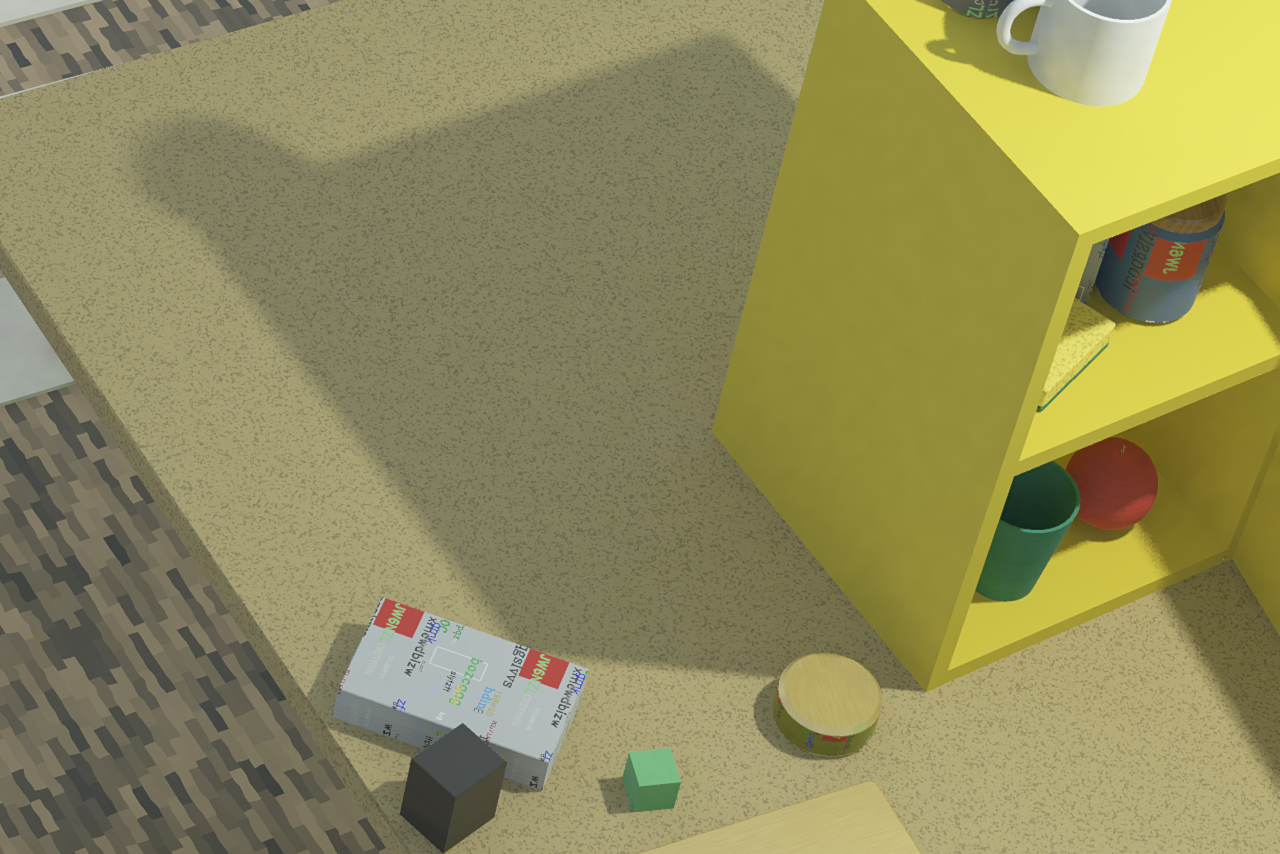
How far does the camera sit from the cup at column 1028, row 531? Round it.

About 3.6 m

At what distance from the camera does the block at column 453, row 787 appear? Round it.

About 3.4 m

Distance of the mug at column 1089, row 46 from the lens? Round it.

About 3.3 m

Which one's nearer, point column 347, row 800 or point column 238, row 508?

Point column 238, row 508

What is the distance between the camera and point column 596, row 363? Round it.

About 3.8 m

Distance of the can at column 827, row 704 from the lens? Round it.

About 3.5 m

